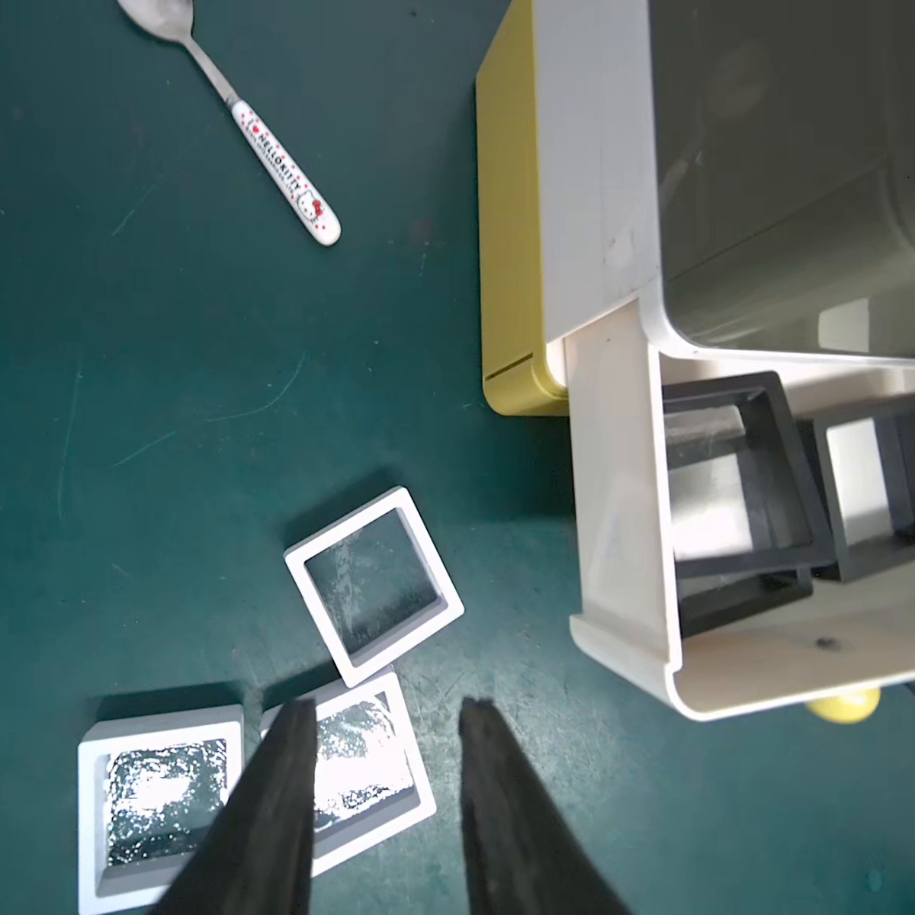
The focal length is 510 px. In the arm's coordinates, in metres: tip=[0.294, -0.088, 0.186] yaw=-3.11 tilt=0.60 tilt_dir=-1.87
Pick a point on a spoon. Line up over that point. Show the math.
Spoon: pixel (167, 30)
Where the gripper would land: (321, 584)
Offset right in the image ~ -0.082 m
Offset up in the image ~ 0.266 m
Image right, in the arm's axes = (cos(yaw), sin(yaw)) = (cos(-3.11), sin(-3.11)) = (-1.000, -0.032)
Image up, in the arm's axes = (-sin(yaw), cos(yaw)) = (0.032, -1.000)
Move = offset right * image right + offset up * image up = -0.082 * (-1.000, -0.032) + 0.266 * (0.032, -1.000) = (0.091, -0.263) m
Target = tip + move = (0.294, -0.088) + (0.091, -0.263) = (0.385, -0.351) m
Distance to move = sqrt(0.091**2 + (-0.263)**2) = 0.278 m
Lined up before moving (within 0.02 m)? 0.278 >= 0.02, so no
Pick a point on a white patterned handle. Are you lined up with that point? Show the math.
White patterned handle: pixel (309, 207)
Where the gripper would land: (321, 584)
Offset right in the image ~ -0.008 m
Offset up in the image ~ 0.181 m
Image right, in the arm's axes = (cos(yaw), sin(yaw)) = (cos(-3.11), sin(-3.11)) = (-1.000, -0.032)
Image up, in the arm's axes = (-sin(yaw), cos(yaw)) = (0.032, -1.000)
Move = offset right * image right + offset up * image up = -0.008 * (-1.000, -0.032) + 0.181 * (0.032, -1.000) = (0.014, -0.181) m
Target = tip + move = (0.294, -0.088) + (0.014, -0.181) = (0.308, -0.269) m
Distance to move = sqrt(0.014**2 + (-0.181)**2) = 0.182 m
Lined up (within 0.02 m)? 0.182 >= 0.02, so no
